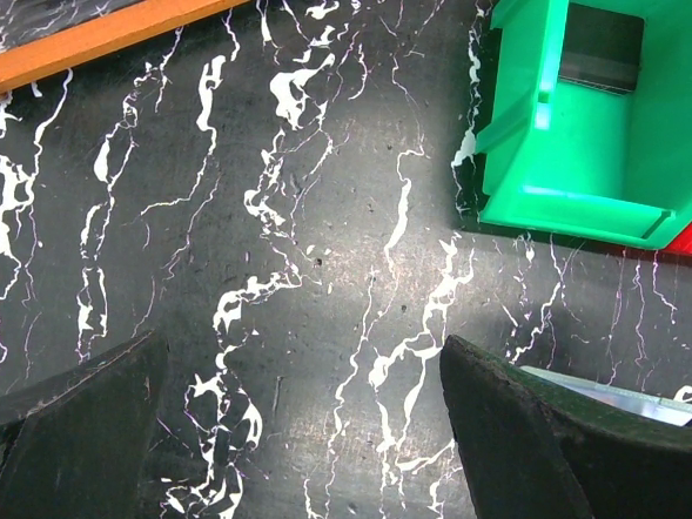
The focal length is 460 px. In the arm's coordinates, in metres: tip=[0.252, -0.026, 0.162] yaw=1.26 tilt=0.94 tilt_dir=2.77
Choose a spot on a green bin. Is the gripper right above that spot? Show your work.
Green bin: at (586, 161)
Spot straight below the gripper: (286, 328)
Error right in the image ≈ 0.207 m
Error up in the image ≈ 0.116 m
Image right, in the arm's axes = (cos(yaw), sin(yaw)) = (cos(1.26), sin(1.26)) = (0.306, 0.952)
Image up, in the arm's axes = (-sin(yaw), cos(yaw)) = (-0.952, 0.306)
Move = error right · image right + error up · image up = 0.207 · (0.306, 0.952) + 0.116 · (-0.952, 0.306) = (-0.047, 0.233) m
Goal = tip + move = (0.252, -0.026) + (-0.047, 0.233) = (0.205, 0.207) m
Length of the move = √((-0.047)² + 0.233²) = 0.238 m
Lined up (within 0.02 m)? 0.238 ≥ 0.02, so no
